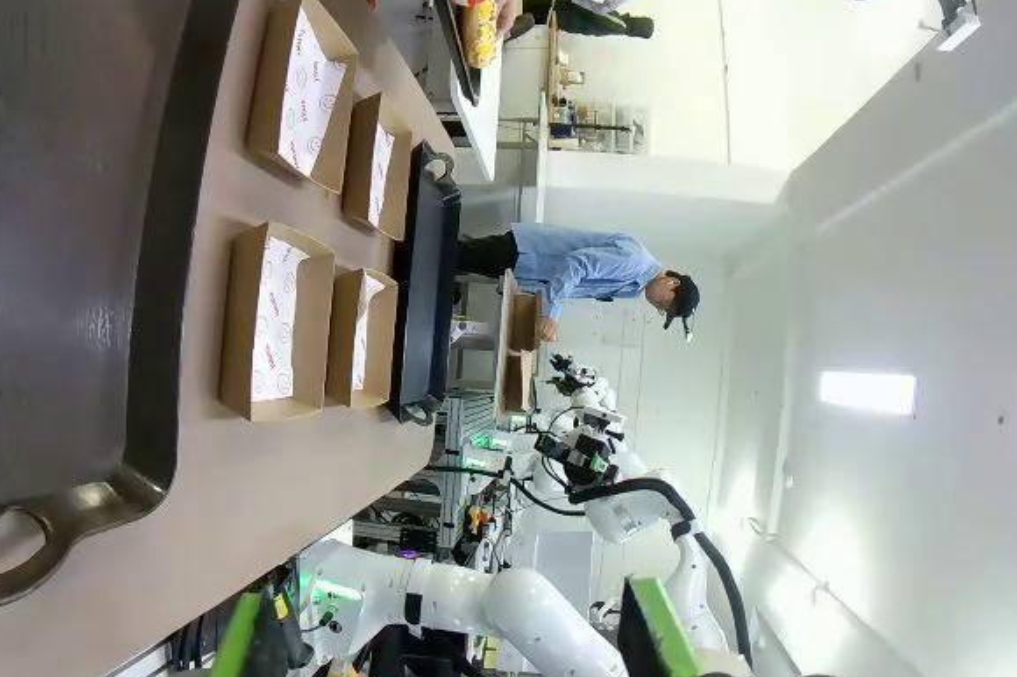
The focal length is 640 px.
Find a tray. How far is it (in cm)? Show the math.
Location: (437, 197)
Edges: (411, 420), (434, 151)
Span in the image = √((434 - 411)² + (420 - 151)²) = 270 px
Real span ≈ 40.6 cm
Depth = focal length · real span / span in the image = 640 · 40.6 / 270 = 96.2 cm
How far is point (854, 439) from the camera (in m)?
2.841
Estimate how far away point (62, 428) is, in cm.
28.4
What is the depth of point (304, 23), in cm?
46.9
